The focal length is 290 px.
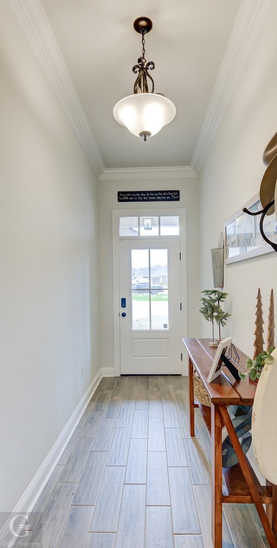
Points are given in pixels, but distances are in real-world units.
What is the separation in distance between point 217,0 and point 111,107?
1165mm

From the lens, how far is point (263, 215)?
3.17ft

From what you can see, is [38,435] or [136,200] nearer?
[38,435]

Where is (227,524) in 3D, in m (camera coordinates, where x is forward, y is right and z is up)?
(1.49, 0.45, -1.28)

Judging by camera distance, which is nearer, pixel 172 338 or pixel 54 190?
pixel 54 190

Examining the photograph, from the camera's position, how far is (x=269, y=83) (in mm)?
1518

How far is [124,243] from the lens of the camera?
3.87m

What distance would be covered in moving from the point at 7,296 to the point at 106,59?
5.62ft

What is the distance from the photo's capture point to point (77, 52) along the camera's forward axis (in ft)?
6.30

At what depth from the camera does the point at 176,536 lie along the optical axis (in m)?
1.42

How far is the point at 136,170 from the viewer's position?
3.85m

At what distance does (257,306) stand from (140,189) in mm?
2783

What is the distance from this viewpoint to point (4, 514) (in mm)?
1332

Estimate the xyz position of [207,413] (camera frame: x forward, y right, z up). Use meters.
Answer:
(2.05, 0.48, -0.98)

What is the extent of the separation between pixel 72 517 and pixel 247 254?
176cm

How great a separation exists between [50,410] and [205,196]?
2.65 meters

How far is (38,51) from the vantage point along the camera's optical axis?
70.4 inches

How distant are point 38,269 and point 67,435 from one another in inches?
54.6

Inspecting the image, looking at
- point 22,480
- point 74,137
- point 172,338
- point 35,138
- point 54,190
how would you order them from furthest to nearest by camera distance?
point 172,338
point 74,137
point 54,190
point 35,138
point 22,480

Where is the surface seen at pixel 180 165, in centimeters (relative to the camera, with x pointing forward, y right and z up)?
(379, 54, 141)

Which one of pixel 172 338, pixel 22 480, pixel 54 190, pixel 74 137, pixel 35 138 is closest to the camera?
pixel 22 480

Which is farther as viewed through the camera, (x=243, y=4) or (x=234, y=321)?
(x=234, y=321)

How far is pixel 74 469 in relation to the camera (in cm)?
195
